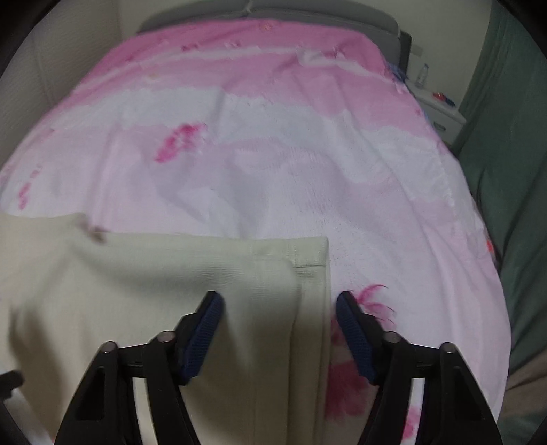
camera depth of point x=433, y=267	5.1 inches
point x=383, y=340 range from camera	2.6 inches
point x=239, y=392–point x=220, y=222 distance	4.7 inches
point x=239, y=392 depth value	3.7 inches
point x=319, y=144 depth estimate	8.6 inches
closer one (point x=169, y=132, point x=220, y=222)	Point x=220, y=222
